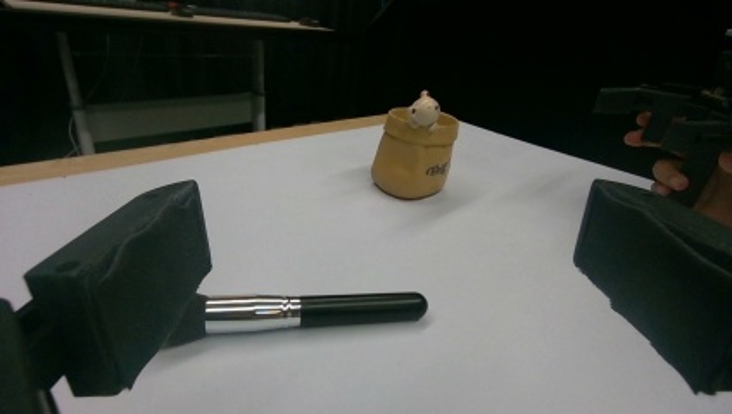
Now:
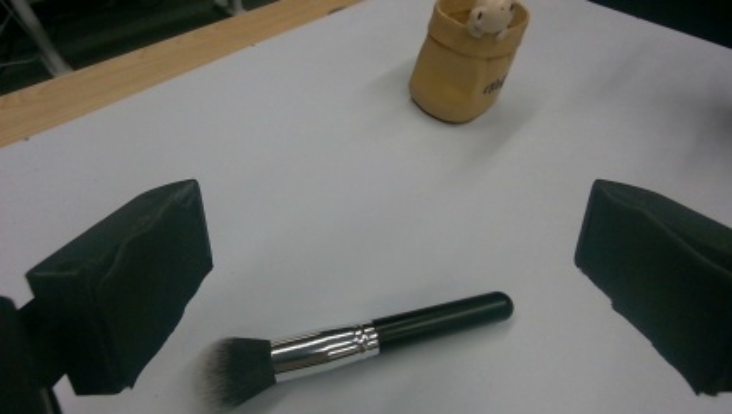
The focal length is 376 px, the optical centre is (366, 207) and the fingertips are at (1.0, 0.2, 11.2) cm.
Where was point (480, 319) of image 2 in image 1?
[395, 309]
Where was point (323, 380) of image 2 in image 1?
[248, 342]
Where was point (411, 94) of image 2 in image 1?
[373, 179]
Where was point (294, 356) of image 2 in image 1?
[226, 308]
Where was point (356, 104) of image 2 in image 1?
[327, 182]
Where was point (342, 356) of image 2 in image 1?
[267, 317]
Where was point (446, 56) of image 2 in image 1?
[395, 144]
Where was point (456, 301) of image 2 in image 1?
[376, 293]
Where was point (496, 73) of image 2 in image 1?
[435, 159]
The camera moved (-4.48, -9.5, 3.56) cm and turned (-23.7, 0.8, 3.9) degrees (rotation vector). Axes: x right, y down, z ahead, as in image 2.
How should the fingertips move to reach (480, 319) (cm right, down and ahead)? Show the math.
Match in image 1: (395, 309)
Lens distortion: small
With the camera's turn undone = (395, 309) rotated by (23.7, -0.8, -3.9) degrees = (390, 149)
Disparity in y = 149 − 319 = -170 px
Pixels from centre = 149 − 207 = -58 px
Depth = (focal length × move down − pixels from centre × move ahead) / disparity = (376 × (-9.5) − (-58) × 3.56) / (-170) = (-3572 − (-206.48)) / (-170) = -3365.52 / (-170) = 19.8 cm
Right of the camera = (x − centre x) × depth / focal length = (480 − 366) × 19.8 / 376 = 6.0 cm
Down from the camera = (y − centre y) × depth / focal length = (319 − 207) × 19.8 / 376 = 5.9 cm
Offset = (right, down, depth) − fingertips = (6.0, 5.9, 19.8) − (1.0, 0.2, 11.2) = (5.0, 5.7, 8.6) cm
Between the fingers? no
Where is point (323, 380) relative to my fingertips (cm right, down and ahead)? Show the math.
Match in image 1: (248, 342)
Lens distortion: small
With the camera's turn undone = (248, 342) rotated by (23.7, -0.8, -3.9) degrees = (253, 189)
Disparity in y = 189 − 380 = -191 px
Pixels from centre = 189 − 207 = -18 px
Depth = (focal length × move down − pixels from centre × move ahead) / disparity = (376 × (-9.5) − (-18) × 3.56) / (-191) = (-3572 − (-64.08)) / (-191) = -3507.92 / (-191) = 18.4 cm
Right of the camera = (x − centre x) × depth / focal length = (323 − 366) × 18.4 / 376 = -2.1 cm
Down from the camera = (y − centre y) × depth / focal length = (380 − 207) × 18.4 / 376 = 8.5 cm
Offset = (right, down, depth) − fingertips = (-2.1, 8.5, 18.4) − (1.0, 0.2, 11.2) = (-3.1, 8.3, 7.2) cm
Between the fingers? no
